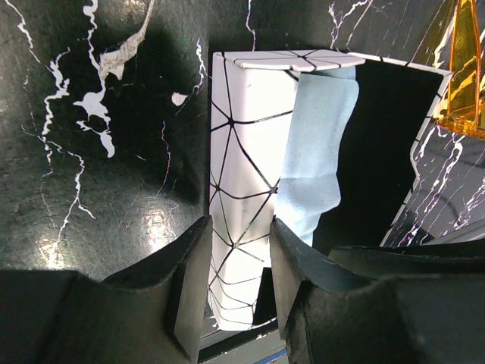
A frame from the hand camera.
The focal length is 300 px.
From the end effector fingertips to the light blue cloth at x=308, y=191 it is 46 millimetres.
